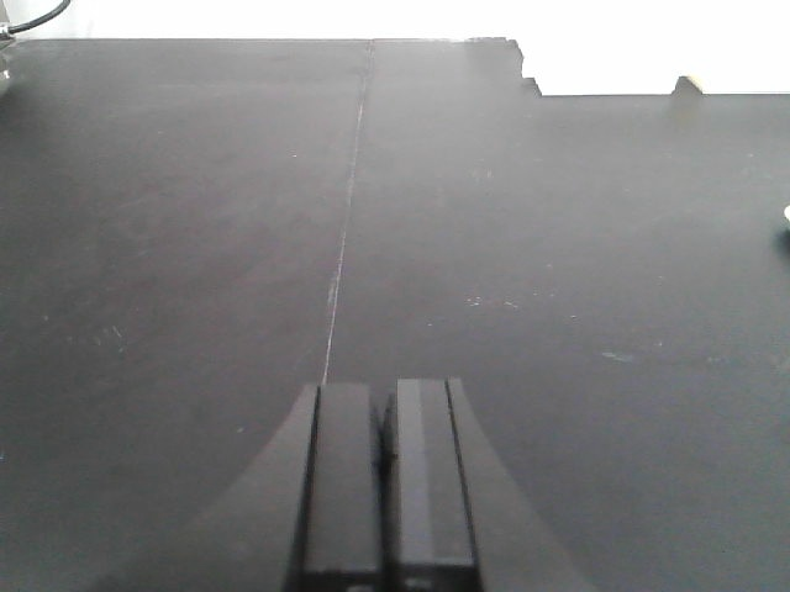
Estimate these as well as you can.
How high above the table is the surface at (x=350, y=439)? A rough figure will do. 144mm
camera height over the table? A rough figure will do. 222mm
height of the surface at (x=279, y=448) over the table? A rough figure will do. 146mm
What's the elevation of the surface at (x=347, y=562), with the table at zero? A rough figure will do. 150mm
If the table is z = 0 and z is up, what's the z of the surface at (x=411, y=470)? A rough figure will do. 147mm
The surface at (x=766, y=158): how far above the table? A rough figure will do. 0mm
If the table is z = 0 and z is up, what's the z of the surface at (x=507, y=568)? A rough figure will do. 154mm
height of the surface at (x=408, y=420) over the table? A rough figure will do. 144mm
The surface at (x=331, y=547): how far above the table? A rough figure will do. 149mm
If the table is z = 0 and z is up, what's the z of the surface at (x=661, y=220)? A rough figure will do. 0mm
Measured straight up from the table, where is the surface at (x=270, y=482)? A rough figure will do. 149mm
